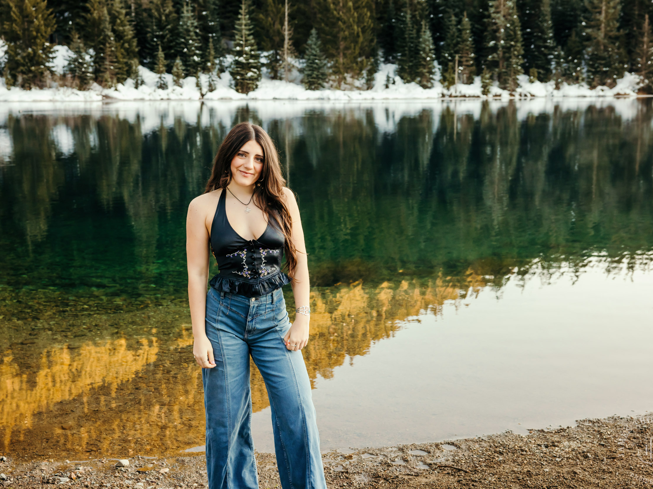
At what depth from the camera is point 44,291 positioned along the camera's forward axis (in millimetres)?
8127

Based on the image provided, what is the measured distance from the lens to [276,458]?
3.57 metres

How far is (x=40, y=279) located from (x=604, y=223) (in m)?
8.96

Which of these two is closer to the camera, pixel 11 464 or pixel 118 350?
pixel 11 464

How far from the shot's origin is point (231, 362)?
298 cm

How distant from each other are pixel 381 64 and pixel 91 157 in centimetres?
6270

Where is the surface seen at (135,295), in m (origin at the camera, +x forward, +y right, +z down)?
(7.98, -2.24, 0.60)

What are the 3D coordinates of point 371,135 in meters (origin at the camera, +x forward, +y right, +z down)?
(27.27, 1.81, -4.36)

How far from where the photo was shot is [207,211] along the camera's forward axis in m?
2.98

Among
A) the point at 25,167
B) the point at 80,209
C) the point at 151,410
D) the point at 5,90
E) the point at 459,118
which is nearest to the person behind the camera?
the point at 151,410

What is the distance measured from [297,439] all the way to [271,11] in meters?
73.3

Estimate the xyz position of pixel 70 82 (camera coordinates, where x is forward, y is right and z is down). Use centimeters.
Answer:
(5827, -2191, -1385)

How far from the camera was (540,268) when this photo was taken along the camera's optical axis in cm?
885

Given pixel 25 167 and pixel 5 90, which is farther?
pixel 5 90

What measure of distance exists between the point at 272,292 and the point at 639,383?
3625mm

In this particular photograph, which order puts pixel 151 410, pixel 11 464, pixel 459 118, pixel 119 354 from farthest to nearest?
1. pixel 459 118
2. pixel 119 354
3. pixel 151 410
4. pixel 11 464

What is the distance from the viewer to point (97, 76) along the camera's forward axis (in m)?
59.2

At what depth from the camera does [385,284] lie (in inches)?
325

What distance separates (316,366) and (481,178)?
11926 millimetres

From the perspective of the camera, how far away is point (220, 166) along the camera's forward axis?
3036 millimetres

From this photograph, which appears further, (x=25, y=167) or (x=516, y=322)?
(x=25, y=167)

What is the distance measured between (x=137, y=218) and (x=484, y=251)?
6405 mm

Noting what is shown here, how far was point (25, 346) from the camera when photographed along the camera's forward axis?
6.27 meters
